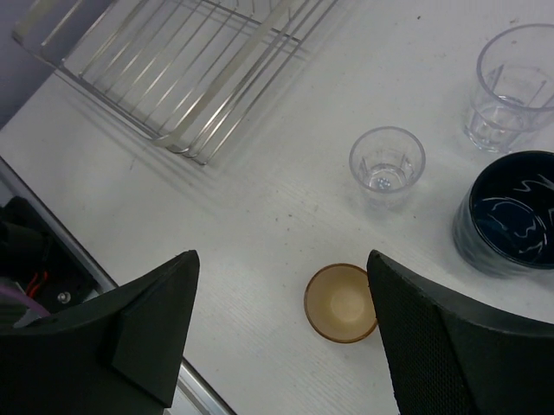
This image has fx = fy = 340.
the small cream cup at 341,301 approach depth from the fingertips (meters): 0.060
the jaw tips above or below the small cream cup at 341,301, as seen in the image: above
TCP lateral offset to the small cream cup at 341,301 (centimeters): 5.6 right
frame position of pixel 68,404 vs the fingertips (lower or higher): lower
